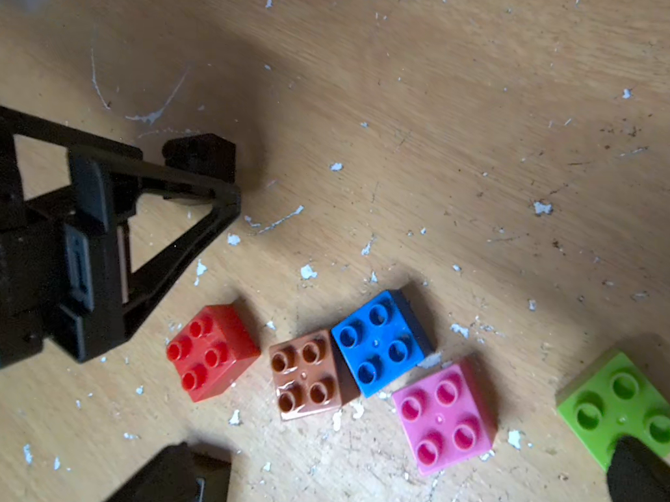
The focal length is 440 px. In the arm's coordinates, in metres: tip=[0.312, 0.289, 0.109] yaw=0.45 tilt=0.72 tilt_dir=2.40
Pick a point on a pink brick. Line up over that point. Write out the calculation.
Pink brick: at (443, 414)
Spot straight below the gripper: (454, 398)
Offset right in the picture: about -0.006 m
Offset up in the picture: about -0.007 m
Picture right, in the arm's axes = (cos(yaw), sin(yaw)) = (cos(0.45), sin(0.45)) = (0.900, 0.435)
Picture up, in the arm's axes = (-sin(yaw), cos(yaw)) = (-0.435, 0.900)
Move = offset right * picture right + offset up * picture up = -0.006 * (0.900, 0.435) + (-0.007) * (-0.435, 0.900) = (-0.002, -0.009) m
Goal = tip + move = (0.312, 0.289) + (-0.002, -0.009) = (0.310, 0.280) m
Length of the move = sqrt((-0.002)^2 + (-0.009)^2) = 0.009 m
Already lined up (within 0.02 m)? 0.009 < 0.02, so yes
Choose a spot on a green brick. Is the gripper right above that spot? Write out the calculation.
Green brick: at (618, 408)
Spot straight below the gripper: (454, 398)
Offset right in the picture: about 0.057 m
Offset up in the picture: about -0.001 m
Picture right, in the arm's axes = (cos(yaw), sin(yaw)) = (cos(0.45), sin(0.45)) = (0.900, 0.435)
Picture up, in the arm's axes = (-sin(yaw), cos(yaw)) = (-0.435, 0.900)
Move = offset right * picture right + offset up * picture up = 0.057 * (0.900, 0.435) + (-0.001) * (-0.435, 0.900) = (0.052, 0.024) m
Goal = tip + move = (0.312, 0.289) + (0.052, 0.024) = (0.364, 0.313) m
Length of the move = sqrt(0.052^2 + 0.024^2) = 0.057 m
Lined up (within 0.02 m)? 0.057 >= 0.02, so no
